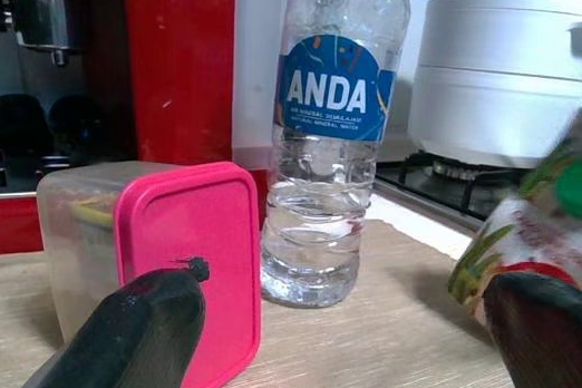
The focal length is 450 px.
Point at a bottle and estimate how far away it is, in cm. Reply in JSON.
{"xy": [346, 21], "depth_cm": 20.0}
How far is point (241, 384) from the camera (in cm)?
19.6
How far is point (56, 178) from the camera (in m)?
0.169
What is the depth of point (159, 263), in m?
0.150
